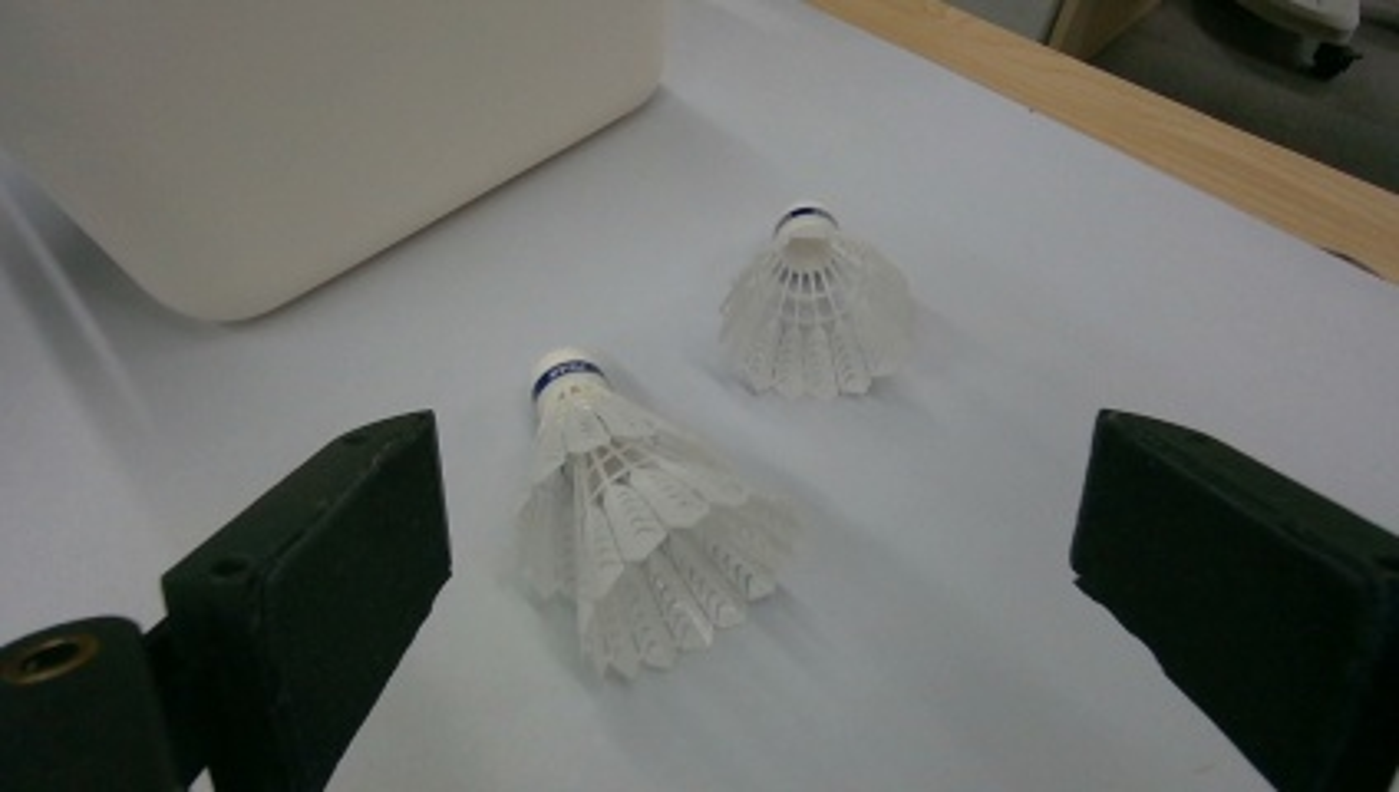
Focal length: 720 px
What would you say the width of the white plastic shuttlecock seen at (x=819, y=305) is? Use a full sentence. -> A grasp on the white plastic shuttlecock seen at (x=819, y=305) requires a jaw opening of about 6.1 cm.
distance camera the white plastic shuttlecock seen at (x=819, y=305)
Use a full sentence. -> In this image, the depth of the white plastic shuttlecock seen at (x=819, y=305) is roughly 25.6 cm.
